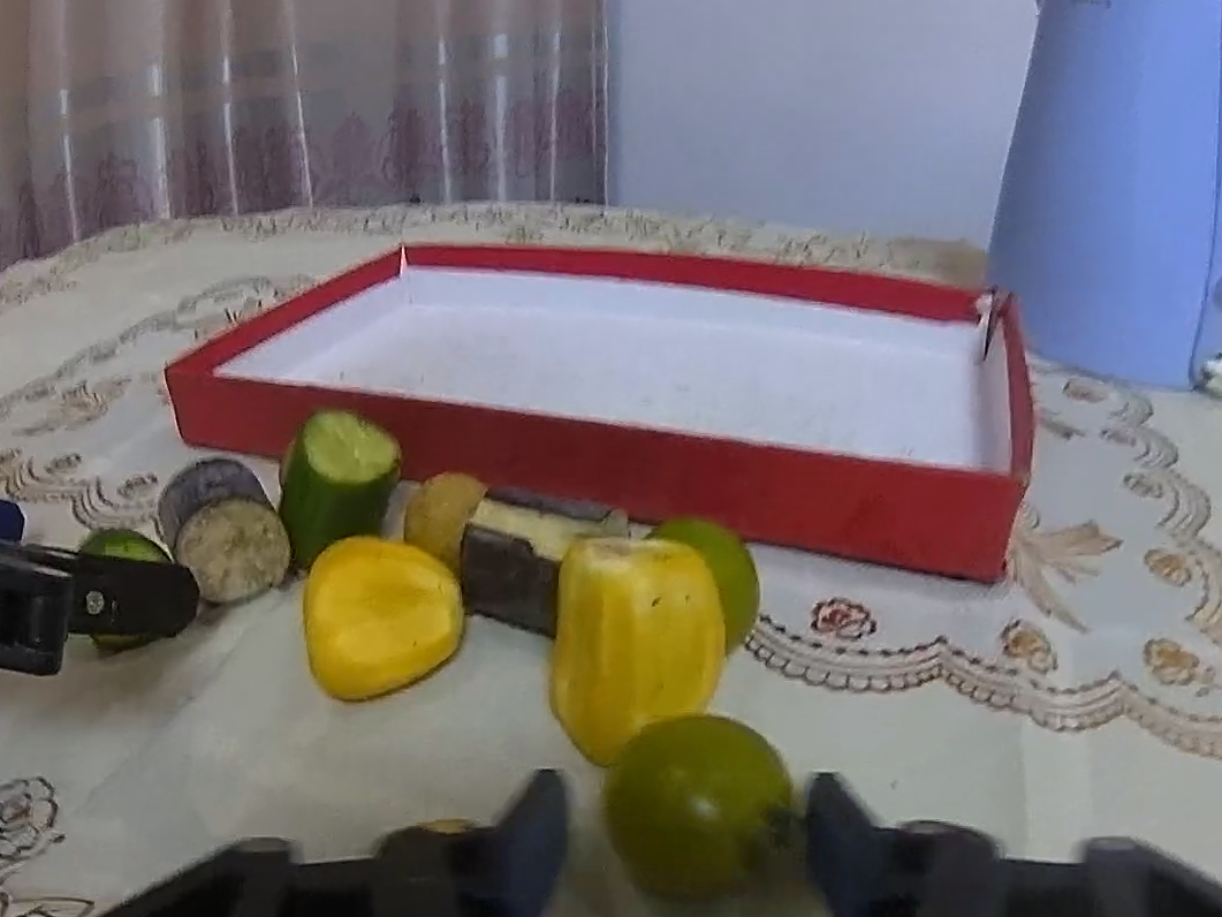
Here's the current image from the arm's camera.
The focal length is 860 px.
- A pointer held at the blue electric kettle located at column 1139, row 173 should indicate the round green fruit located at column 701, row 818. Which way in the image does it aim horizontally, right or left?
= left
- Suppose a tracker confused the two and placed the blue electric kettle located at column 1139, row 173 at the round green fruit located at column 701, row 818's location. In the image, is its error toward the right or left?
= left
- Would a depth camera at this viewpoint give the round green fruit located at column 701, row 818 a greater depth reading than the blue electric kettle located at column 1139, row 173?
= no
